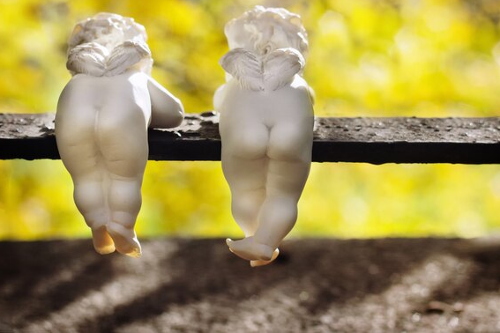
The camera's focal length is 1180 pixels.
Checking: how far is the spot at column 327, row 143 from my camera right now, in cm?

around 52.1 centimeters

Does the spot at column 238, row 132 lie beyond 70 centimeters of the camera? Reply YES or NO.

NO

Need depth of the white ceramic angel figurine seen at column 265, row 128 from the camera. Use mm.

around 501 millimeters

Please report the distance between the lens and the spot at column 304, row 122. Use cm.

around 50.3 centimeters

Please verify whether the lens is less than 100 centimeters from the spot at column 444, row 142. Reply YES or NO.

YES

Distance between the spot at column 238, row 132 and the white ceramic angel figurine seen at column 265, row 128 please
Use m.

around 0.012 meters

